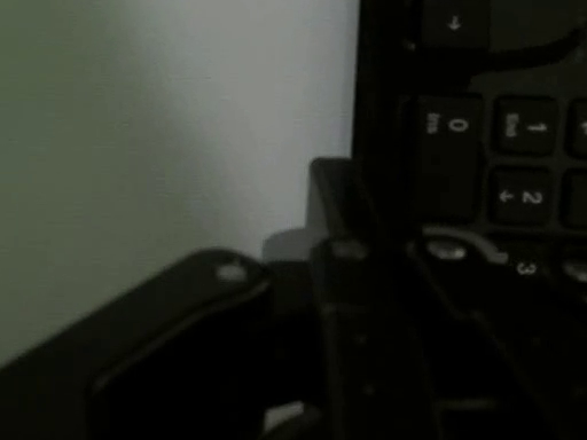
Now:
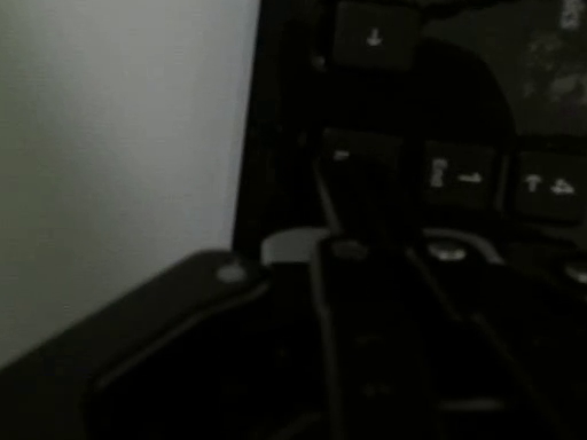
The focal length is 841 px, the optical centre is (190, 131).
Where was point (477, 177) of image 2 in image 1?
[543, 126]
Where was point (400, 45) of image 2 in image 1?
[475, 27]
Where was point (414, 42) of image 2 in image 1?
[486, 25]
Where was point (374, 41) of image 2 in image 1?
[454, 26]
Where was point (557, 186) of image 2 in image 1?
out of view
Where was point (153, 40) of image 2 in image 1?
[273, 36]
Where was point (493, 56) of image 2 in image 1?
[550, 31]
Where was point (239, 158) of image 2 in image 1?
[348, 125]
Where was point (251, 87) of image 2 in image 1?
[357, 69]
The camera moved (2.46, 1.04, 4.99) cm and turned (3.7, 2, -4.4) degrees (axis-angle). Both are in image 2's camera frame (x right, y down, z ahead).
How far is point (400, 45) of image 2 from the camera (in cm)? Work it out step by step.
In image 1: (475, 27)
Lens distortion: small
With the camera's turn undone = (475, 27) rotated by (-3.7, -2, 4.4) degrees = (446, 103)
Shift in y = 103 − 45 = 58 px
Pixels from centre = 103 − 131 = -28 px
Depth = (focal length × move down − pixels from centre × move ahead) / shift = (841 × 1.04 − (-28) × 4.99) / 58 = (874.64 − (-139.72)) / 58 = 1014.36 / 58 = 17.5 cm
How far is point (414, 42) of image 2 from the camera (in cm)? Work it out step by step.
In image 1: (486, 25)
Lens distortion: small
With the camera's turn undone = (486, 25) rotated by (-3.7, -2, 4.4) degrees = (457, 102)
Shift in y = 102 − 42 = 60 px
Pixels from centre = 102 − 131 = -29 px
Depth = (focal length × move down − pixels from centre × move ahead) / shift = (841 × 1.04 − (-29) × 4.99) / 60 = (874.64 − (-144.71)) / 60 = 1019.35 / 60 = 17.0 cm
